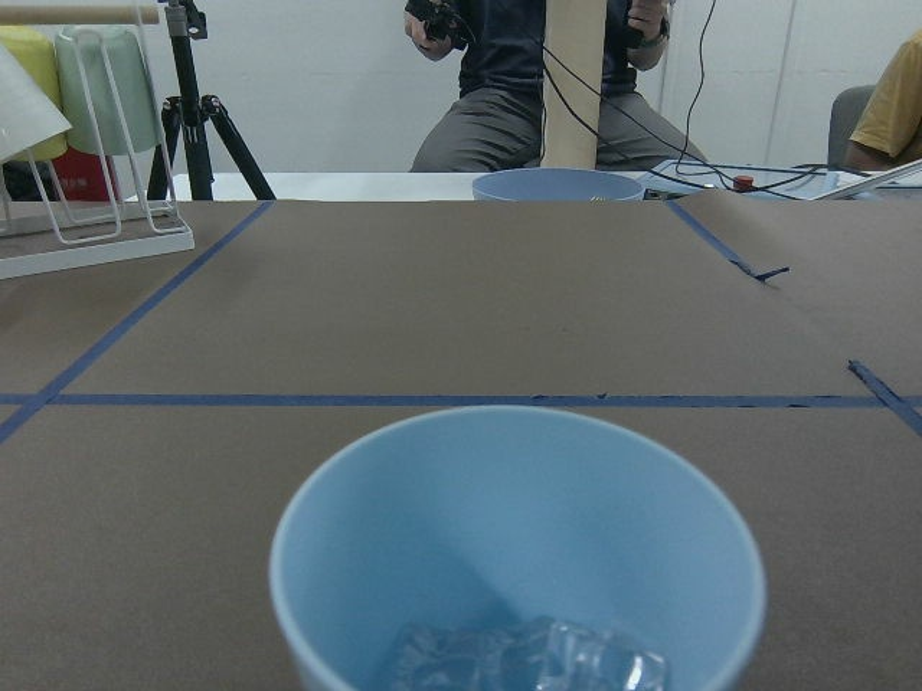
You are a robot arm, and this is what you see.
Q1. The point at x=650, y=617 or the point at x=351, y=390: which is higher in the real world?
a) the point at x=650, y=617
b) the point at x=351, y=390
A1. a

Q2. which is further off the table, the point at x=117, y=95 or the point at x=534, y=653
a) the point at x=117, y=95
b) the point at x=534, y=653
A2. a

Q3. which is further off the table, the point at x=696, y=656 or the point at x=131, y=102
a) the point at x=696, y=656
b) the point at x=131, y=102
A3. b

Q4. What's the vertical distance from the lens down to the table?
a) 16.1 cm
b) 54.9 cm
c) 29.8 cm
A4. a

